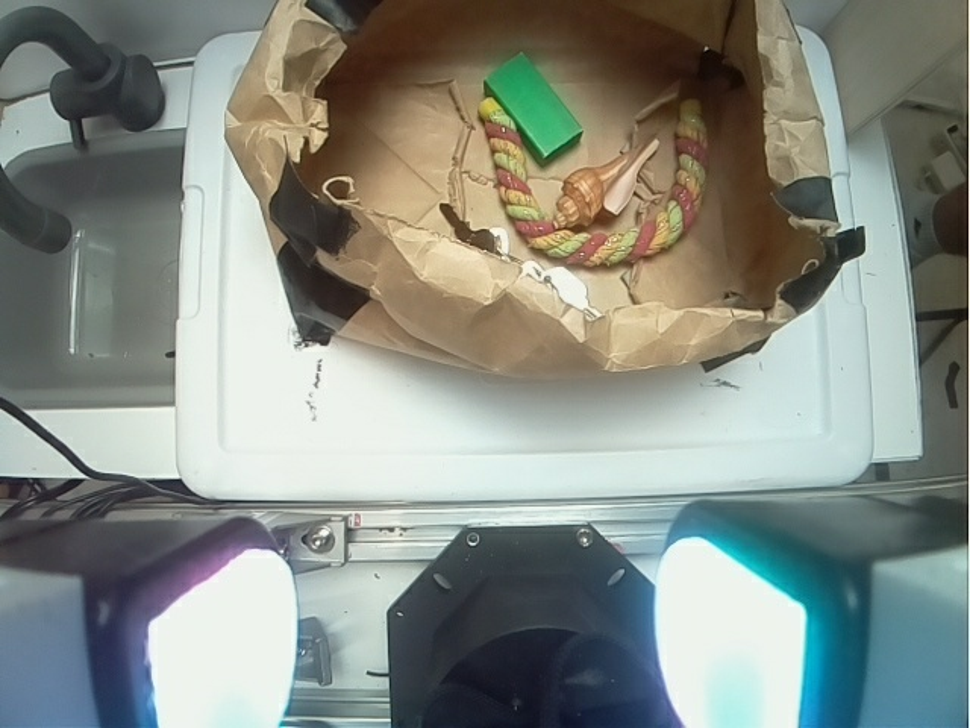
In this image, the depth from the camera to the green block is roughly twelve inches.
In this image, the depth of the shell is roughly eleven inches.
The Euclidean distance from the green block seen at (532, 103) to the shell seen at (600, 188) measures three inches.
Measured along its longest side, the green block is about three inches.
